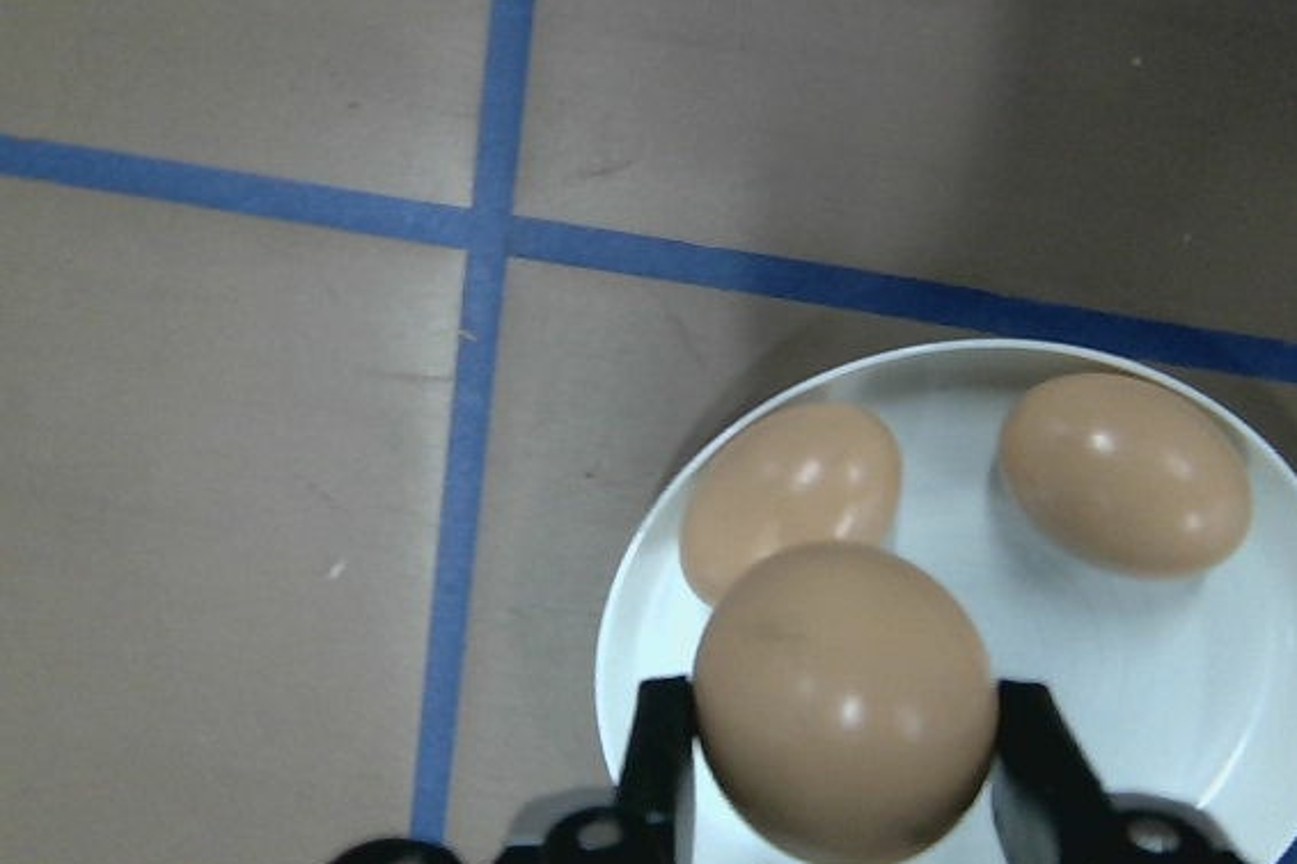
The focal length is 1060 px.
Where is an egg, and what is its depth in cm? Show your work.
Pixel: (842, 674)
Opposite edges: (697, 705), (995, 705)
Size in pixels = 995 − 697 = 298 px
Physical size ≈ 3.8 cm
Depth = focal length × physical size ÷ size in pixels = 1060 × 3.8 ÷ 298 = 13.5 cm
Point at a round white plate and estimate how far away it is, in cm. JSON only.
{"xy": [1204, 690], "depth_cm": 26.9}
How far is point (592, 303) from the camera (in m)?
0.26
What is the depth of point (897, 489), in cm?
23.8
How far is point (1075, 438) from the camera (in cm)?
22.4
